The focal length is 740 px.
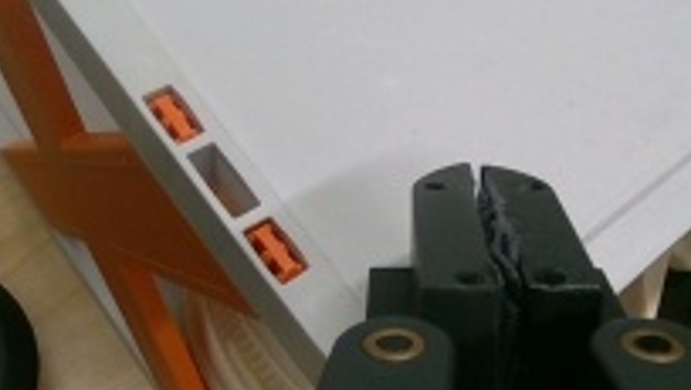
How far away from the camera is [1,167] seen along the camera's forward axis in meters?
0.292

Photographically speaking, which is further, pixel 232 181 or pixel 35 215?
pixel 35 215

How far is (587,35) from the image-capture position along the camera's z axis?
13.9 cm

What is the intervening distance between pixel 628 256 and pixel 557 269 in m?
0.036

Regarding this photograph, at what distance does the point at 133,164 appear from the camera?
0.471 feet

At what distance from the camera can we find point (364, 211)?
0.112m

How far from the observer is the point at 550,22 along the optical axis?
0.139 meters

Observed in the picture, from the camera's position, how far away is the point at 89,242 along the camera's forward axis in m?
0.210

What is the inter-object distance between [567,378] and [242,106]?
0.212 feet

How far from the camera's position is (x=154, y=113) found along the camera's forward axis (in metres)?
0.114

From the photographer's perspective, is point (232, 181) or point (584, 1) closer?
point (232, 181)

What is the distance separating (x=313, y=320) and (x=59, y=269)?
20.4 cm

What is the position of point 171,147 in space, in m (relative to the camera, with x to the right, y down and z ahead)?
(-0.025, -0.007, 0.110)

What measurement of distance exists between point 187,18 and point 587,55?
7.2 cm

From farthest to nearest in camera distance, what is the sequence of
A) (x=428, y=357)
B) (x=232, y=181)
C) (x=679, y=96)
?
1. (x=679, y=96)
2. (x=232, y=181)
3. (x=428, y=357)

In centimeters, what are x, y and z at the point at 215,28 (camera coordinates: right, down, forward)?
(-2.1, -2.7, 12.2)

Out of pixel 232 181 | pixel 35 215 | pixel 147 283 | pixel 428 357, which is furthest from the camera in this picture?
pixel 35 215

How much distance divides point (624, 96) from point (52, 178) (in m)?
0.151

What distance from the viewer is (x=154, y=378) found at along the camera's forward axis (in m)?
0.240

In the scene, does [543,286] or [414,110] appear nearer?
[543,286]

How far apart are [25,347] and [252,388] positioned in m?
0.073

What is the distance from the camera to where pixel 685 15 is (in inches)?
5.81

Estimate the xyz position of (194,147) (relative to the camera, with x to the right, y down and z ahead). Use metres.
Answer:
(-0.022, -0.007, 0.110)
